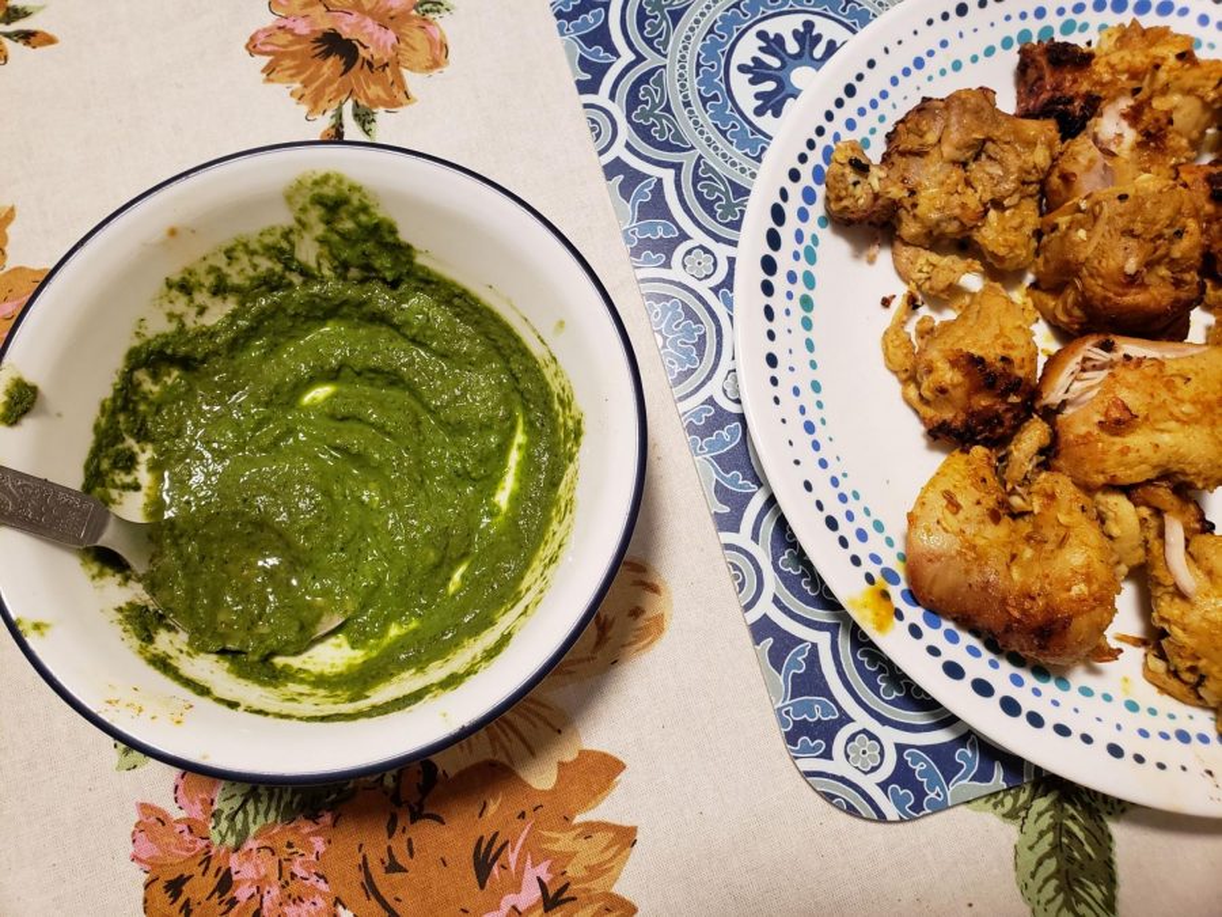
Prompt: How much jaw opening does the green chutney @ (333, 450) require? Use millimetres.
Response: 114 mm

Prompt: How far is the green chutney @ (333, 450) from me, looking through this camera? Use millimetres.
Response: 276 mm

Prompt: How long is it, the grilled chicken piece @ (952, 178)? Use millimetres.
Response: 60 mm

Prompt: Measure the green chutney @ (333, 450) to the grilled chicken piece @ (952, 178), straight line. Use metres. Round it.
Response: 0.18 m

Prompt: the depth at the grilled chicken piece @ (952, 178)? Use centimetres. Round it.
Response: 29 cm

